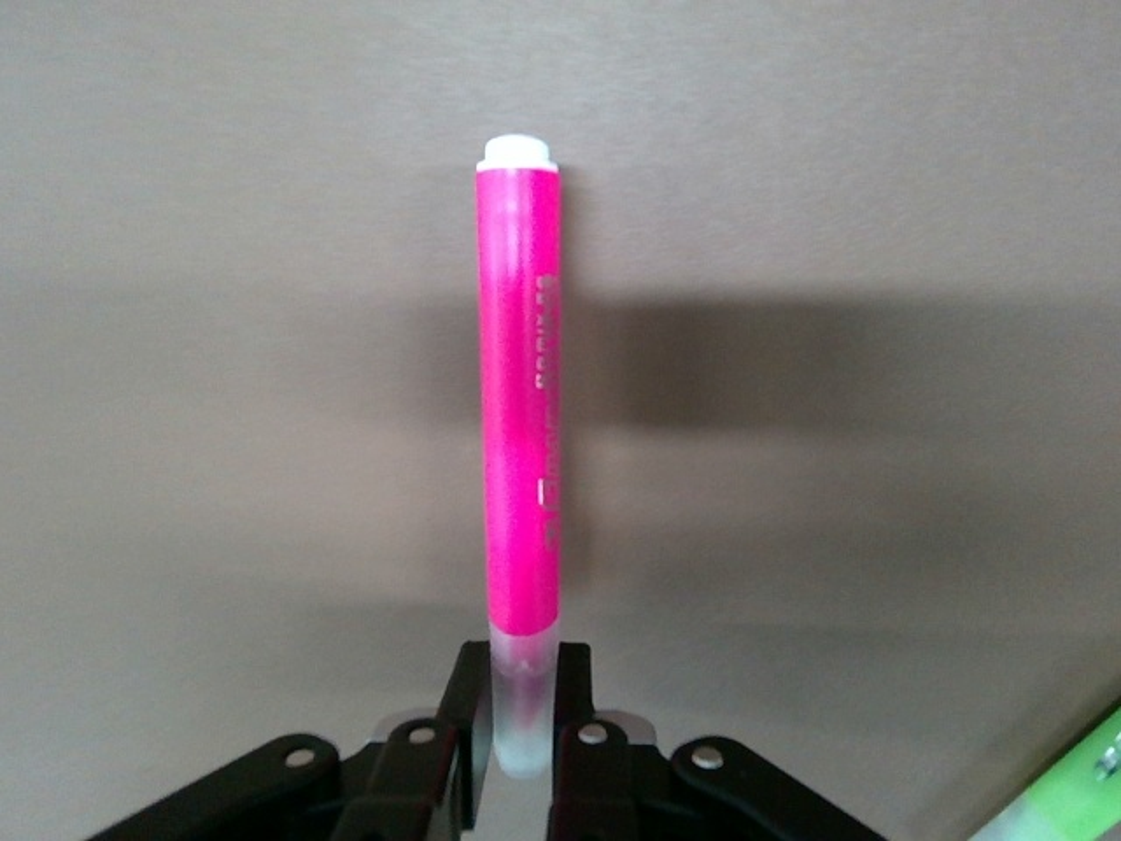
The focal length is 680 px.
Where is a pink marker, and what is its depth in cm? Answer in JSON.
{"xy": [515, 179], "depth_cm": 11.6}
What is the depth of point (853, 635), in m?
0.165
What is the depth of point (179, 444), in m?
0.172
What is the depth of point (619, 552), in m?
0.166
